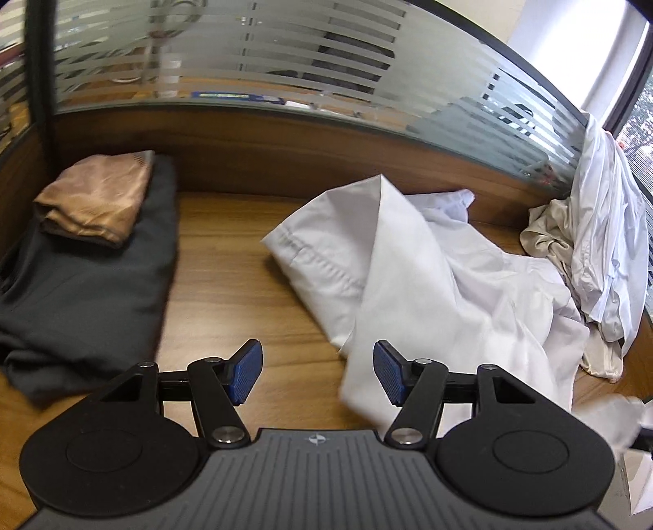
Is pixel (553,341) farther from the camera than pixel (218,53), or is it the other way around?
Pixel (553,341)
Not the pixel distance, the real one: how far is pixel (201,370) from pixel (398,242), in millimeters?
214 mm
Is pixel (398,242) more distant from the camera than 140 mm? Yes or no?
Yes
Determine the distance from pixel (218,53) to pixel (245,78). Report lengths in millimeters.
51 mm
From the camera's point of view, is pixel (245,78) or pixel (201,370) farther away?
Pixel (245,78)
